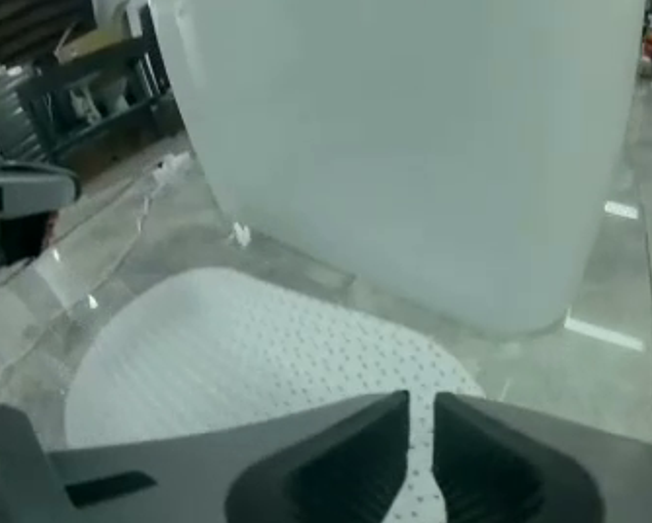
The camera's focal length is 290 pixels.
Is the bathtub located at <407, 41> farther from the camera than the mat located at <239, 334>, or is it the other way around? Reply in plain English.
=> I'd go with the mat.
Is point <420, 356> farther from the camera than point <528, 162>, or is it the other way around? Reply in plain English.
=> I'd go with point <420, 356>.
Is point <274, 268> farther from the camera than point <366, 260>, or is it the other way around? Reply in plain English.
=> I'd go with point <274, 268>.
Is point <366, 121> farther from the camera than point <475, 2>, or is it the other way around? Reply in plain English.
=> I'd go with point <366, 121>.
Is point <572, 369> more distant from the camera than 400 millimeters? Return a boolean.
=> false
